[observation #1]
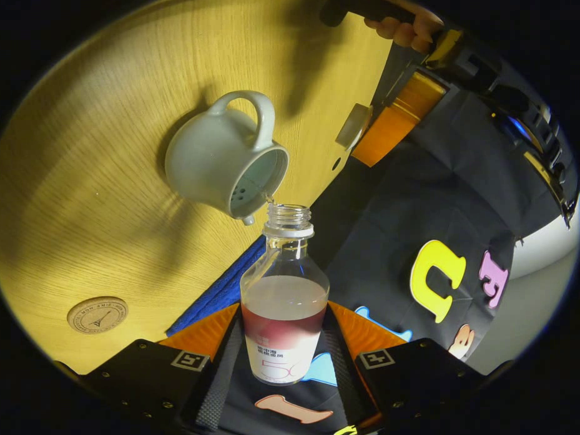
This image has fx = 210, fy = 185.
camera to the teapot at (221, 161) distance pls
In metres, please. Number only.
0.085
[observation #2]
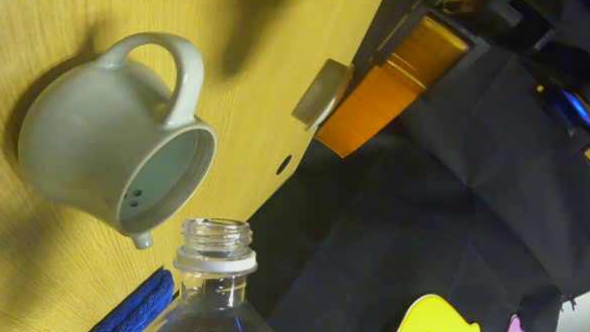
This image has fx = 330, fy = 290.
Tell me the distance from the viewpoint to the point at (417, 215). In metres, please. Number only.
0.810
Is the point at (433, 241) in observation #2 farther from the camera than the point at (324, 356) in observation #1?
yes
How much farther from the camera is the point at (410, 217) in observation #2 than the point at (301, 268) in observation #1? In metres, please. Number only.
0.684
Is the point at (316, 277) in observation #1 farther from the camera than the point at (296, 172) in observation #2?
no
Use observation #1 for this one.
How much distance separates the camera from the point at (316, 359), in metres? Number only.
0.421
